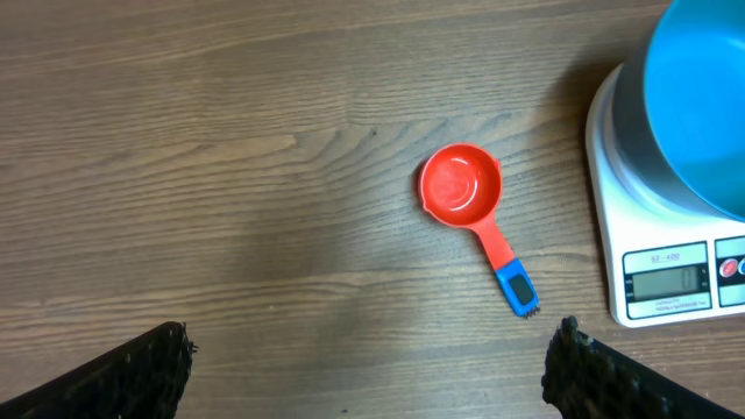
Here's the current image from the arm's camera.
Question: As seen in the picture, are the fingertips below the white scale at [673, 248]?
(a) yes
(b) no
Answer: (a) yes

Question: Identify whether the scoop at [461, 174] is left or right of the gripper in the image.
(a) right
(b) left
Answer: (a) right

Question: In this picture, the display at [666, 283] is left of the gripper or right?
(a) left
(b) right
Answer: (b) right

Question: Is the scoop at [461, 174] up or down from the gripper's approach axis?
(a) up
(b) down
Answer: (b) down

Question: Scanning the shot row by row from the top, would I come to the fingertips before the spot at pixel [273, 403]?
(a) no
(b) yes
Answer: (b) yes

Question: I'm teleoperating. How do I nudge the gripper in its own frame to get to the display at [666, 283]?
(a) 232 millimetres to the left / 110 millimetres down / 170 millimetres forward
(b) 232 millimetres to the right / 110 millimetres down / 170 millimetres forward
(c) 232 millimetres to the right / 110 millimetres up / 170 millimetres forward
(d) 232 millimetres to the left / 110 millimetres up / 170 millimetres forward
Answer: (b) 232 millimetres to the right / 110 millimetres down / 170 millimetres forward

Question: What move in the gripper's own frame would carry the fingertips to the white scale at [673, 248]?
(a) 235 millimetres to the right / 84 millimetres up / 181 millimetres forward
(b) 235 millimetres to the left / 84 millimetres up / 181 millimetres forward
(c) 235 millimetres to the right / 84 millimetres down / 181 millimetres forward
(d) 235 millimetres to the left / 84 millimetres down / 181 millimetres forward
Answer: (c) 235 millimetres to the right / 84 millimetres down / 181 millimetres forward

